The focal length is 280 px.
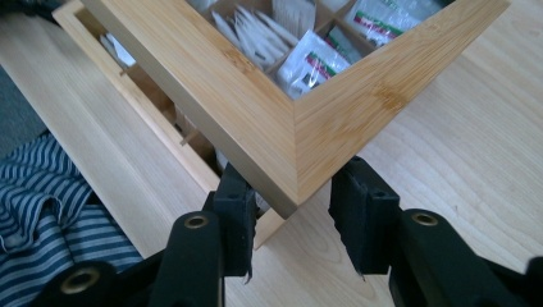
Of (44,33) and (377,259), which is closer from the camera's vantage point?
(377,259)

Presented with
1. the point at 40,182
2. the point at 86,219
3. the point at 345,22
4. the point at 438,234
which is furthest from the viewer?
the point at 40,182

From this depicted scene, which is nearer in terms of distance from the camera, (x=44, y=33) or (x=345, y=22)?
(x=345, y=22)

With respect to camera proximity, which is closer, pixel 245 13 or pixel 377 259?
pixel 377 259

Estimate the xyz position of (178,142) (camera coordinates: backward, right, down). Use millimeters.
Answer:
(-175, -58, -7)

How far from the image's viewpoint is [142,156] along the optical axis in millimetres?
252

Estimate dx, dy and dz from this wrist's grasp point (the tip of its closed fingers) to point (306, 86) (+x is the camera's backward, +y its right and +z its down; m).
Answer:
(-0.078, 0.016, -0.052)

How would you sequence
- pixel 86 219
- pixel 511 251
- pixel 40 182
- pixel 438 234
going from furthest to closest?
pixel 40 182, pixel 86 219, pixel 511 251, pixel 438 234

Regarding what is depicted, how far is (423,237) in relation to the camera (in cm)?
6.2

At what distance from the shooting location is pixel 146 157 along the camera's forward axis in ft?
0.824

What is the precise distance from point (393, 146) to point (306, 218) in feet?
0.334

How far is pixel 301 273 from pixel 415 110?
179 mm

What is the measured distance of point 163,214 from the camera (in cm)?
23.8

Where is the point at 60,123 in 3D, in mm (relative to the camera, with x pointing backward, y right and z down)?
(-262, -199, -28)

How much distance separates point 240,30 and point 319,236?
17.3 cm

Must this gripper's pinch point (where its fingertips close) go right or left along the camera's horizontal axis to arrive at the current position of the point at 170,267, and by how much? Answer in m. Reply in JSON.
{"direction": "left", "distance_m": 0.029}

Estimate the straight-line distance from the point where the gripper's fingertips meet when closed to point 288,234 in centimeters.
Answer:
13.4

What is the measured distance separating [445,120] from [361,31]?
0.408 ft

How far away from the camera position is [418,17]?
0.637ft

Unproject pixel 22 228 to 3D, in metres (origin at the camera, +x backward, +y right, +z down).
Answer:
(-0.244, -0.219, 0.066)

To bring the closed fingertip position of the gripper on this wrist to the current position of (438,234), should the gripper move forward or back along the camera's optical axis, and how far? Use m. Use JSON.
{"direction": "back", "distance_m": 0.050}

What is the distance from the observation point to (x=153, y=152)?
25.2 cm

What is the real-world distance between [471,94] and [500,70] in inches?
1.57

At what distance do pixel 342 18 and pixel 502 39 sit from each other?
0.644ft

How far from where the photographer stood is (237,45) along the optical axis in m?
0.199

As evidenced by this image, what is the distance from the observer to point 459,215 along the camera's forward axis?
0.762 feet

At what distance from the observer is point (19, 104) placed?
0.974 meters
